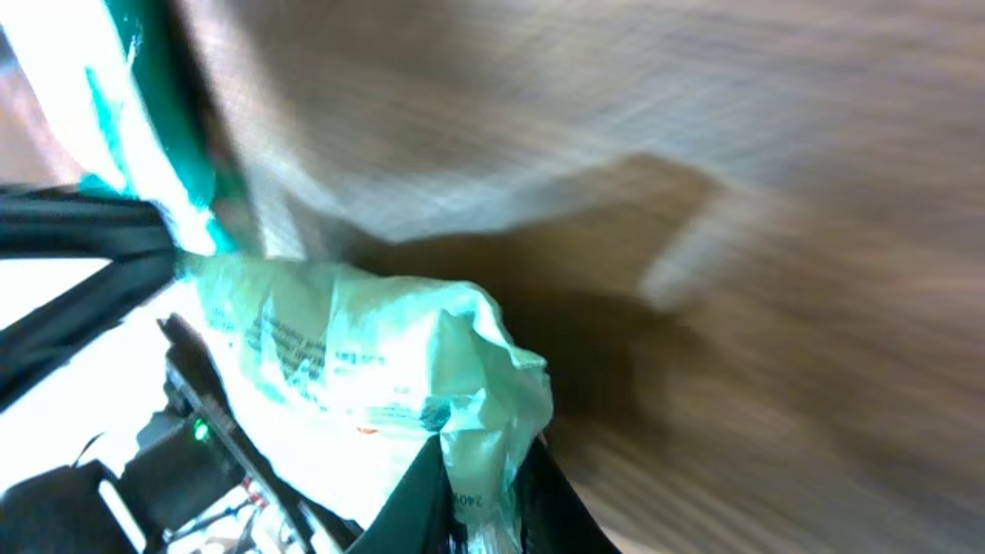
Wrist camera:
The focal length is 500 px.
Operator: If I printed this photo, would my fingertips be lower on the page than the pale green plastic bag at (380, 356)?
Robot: yes
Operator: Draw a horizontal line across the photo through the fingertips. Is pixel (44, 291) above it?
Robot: yes
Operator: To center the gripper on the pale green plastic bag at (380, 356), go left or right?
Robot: left
